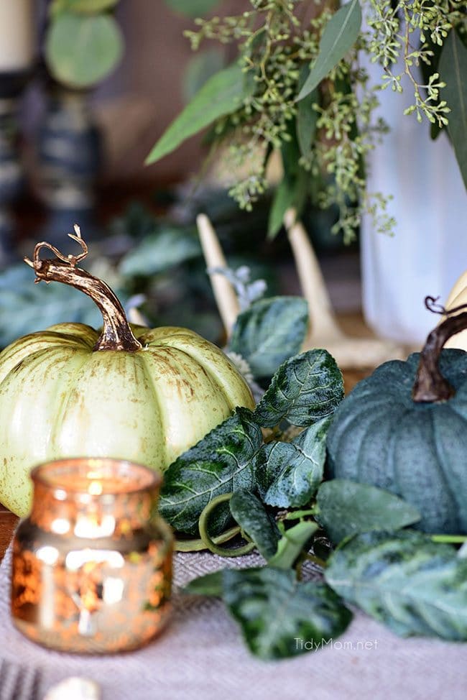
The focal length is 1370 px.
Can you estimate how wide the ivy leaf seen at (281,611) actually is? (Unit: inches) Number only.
2.1
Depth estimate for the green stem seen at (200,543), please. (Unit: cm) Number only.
70.5
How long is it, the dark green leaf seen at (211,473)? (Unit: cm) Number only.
7.0
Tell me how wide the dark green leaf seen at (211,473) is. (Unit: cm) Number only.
3.9
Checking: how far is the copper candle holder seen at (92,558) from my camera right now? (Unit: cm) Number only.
58.3
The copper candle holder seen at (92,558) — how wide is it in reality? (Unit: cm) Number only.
6.8
